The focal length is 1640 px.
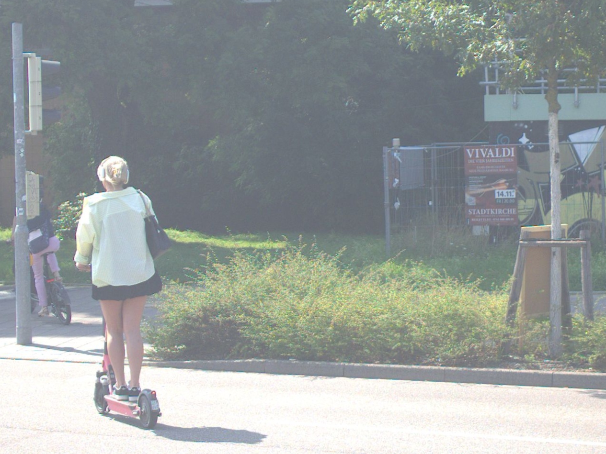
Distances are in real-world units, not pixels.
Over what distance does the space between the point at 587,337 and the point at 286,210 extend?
2616 centimetres

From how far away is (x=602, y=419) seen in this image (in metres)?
12.1

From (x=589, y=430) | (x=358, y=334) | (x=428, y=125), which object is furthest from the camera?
(x=428, y=125)

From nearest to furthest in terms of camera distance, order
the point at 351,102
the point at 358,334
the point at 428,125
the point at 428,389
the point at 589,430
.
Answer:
the point at 589,430, the point at 428,389, the point at 358,334, the point at 351,102, the point at 428,125

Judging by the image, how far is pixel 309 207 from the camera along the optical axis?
123ft

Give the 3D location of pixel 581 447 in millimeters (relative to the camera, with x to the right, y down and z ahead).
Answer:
(1837, 1445, 10788)

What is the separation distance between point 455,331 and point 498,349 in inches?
27.2

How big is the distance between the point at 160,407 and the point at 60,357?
18.8ft

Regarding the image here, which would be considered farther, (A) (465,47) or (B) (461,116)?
(B) (461,116)

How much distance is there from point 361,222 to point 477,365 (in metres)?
19.1

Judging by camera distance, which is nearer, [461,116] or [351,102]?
[351,102]

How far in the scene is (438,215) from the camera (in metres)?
27.8

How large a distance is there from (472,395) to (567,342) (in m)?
1.67

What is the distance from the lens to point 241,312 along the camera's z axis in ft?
52.5

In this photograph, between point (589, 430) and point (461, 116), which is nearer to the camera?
point (589, 430)

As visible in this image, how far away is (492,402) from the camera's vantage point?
13.2 meters

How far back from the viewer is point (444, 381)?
14.6 m

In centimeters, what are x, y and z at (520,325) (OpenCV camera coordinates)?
(197, 89, 1488)

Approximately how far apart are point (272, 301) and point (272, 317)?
0.37 metres

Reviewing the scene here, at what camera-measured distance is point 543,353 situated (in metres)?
15.1

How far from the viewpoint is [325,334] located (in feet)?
50.3

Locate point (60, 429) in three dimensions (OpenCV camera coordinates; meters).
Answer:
(-1.71, 1.42, 11.58)

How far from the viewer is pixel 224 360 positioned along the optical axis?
52.9 ft
